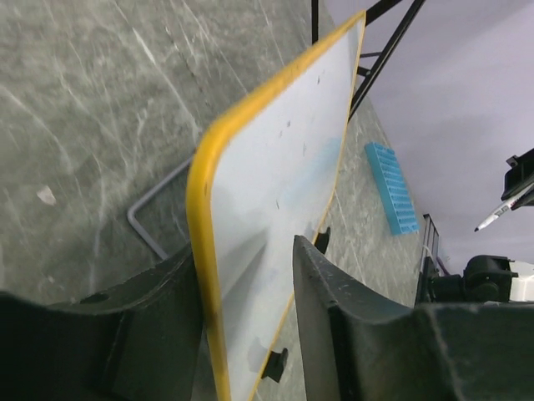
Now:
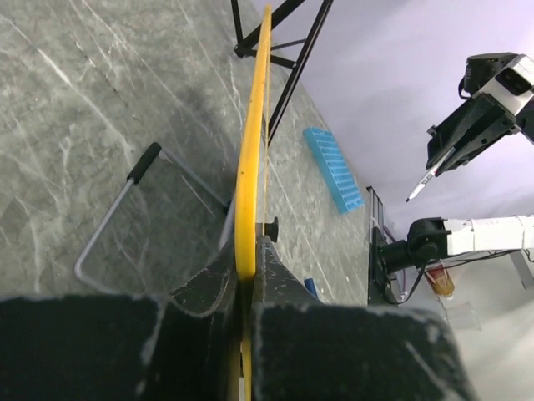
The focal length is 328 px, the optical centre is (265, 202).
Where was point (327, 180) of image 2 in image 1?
[383, 198]
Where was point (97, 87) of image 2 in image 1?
[177, 69]
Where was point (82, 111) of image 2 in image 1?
[161, 89]
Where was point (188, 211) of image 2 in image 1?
hidden
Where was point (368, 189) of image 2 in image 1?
[425, 216]
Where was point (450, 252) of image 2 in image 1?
[513, 297]
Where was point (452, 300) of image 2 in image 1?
hidden
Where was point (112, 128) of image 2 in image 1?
[185, 108]
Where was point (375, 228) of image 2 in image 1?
[427, 258]
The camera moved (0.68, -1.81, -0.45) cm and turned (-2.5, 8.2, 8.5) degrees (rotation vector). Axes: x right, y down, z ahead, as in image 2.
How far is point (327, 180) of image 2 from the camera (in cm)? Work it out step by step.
Match in image 1: (383, 198)
Lens distortion: small
Corrected for the turn = (383, 198) rotated by (2.5, -8.2, -8.5) degrees = (330, 171)
Parallax in y = 171 − 180 = -9 px, too small to triangulate
Depth ≈ 66.9 cm
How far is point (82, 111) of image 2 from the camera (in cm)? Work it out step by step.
Match in image 1: (161, 89)
Lens distortion: small
Corrected for the turn = (161, 89) rotated by (2.5, -8.2, -8.5) degrees = (86, 87)
Parallax in y = 87 − 111 = -24 px
Pixels from centre = 87 − 202 = -115 px
Depth = (focal length × move down − pixels from centre × move ahead) / parallax = (328 × (-1.81) − (-115) × (-0.45)) / (-24) = (-593.68 − 51.75) / (-24) = -645.43 / (-24) = 26.9 cm
